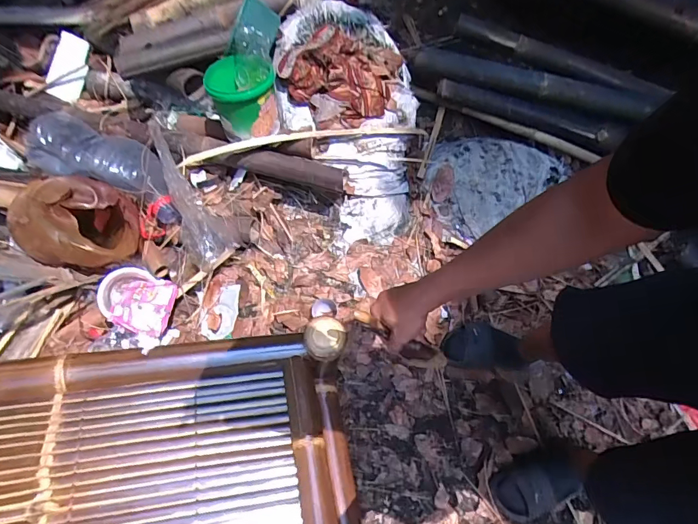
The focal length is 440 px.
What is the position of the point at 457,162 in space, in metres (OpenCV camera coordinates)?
(0.334, -0.307, 1.359)

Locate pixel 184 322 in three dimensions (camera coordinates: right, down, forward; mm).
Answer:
(-438, 162, 1175)

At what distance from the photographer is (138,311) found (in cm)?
111.2

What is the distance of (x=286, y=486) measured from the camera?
2.200ft

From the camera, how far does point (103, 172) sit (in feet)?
3.552

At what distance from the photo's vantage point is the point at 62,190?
1.057m

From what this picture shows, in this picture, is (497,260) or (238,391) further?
(238,391)

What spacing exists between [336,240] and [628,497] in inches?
34.21

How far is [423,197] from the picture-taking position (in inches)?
53.08

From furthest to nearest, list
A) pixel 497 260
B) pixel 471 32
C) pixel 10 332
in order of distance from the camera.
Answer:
pixel 471 32, pixel 10 332, pixel 497 260

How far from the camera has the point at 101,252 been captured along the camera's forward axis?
1019mm

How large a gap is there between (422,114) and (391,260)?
2.125 feet

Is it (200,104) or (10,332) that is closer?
(10,332)

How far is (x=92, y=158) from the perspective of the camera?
1.082m

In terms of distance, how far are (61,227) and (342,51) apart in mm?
844

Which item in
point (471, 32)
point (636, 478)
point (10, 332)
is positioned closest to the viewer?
point (636, 478)

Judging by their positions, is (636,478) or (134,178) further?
(134,178)

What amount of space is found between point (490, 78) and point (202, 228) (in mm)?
1130

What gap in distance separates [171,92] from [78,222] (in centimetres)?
43.9

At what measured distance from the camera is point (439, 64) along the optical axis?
153.8 cm

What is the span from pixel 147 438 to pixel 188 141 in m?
0.815

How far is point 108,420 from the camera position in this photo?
2.216ft

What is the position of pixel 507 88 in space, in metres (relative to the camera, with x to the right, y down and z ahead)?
(0.573, -0.626, 1.589)
